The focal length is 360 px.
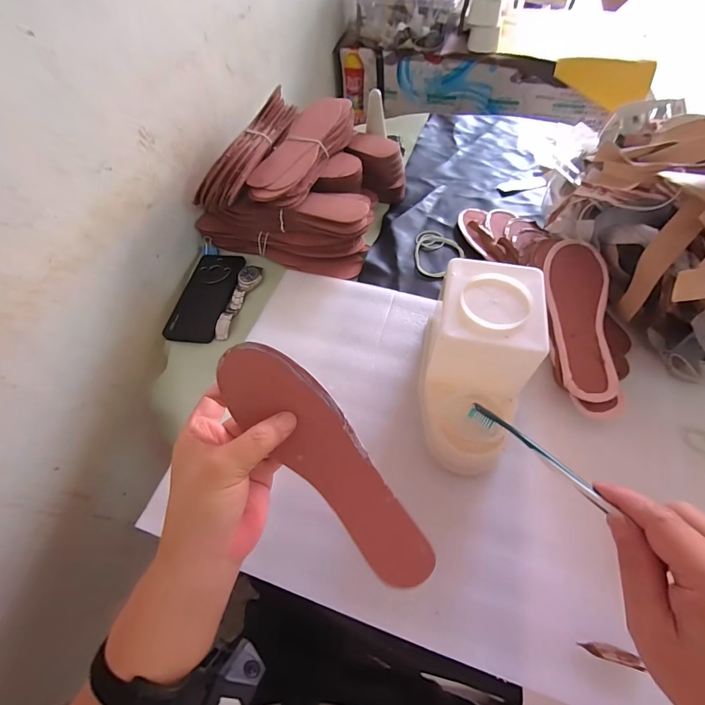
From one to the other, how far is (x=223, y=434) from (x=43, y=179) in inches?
12.62

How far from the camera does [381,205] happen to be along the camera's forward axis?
2.028 feet

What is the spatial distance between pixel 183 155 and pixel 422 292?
407mm

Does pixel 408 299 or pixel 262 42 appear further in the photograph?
pixel 262 42

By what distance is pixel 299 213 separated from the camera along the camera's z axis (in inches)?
20.24

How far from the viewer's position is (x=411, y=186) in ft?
2.115

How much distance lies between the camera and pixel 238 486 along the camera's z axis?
0.816 feet

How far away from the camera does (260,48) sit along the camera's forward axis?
65.3 cm

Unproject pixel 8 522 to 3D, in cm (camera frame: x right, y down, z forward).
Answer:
(-39.9, 19.7, 41.3)

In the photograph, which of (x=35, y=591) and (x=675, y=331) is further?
(x=35, y=591)

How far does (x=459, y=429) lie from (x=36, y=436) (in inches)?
18.94

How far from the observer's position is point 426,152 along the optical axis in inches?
27.74

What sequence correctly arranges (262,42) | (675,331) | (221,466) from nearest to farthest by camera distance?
(221,466), (675,331), (262,42)

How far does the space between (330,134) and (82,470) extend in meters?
0.598

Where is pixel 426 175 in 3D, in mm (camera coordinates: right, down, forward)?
(137, -329, 662)

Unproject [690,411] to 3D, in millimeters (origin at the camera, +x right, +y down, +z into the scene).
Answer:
(380, 66, 400)

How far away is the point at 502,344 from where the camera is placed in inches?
12.83

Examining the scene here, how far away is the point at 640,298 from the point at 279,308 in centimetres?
43.9

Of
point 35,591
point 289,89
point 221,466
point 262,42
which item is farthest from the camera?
point 289,89

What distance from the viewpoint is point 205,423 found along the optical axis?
0.963 ft

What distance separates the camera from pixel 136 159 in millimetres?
452

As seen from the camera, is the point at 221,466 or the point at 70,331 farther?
the point at 70,331

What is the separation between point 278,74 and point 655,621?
37.35 inches
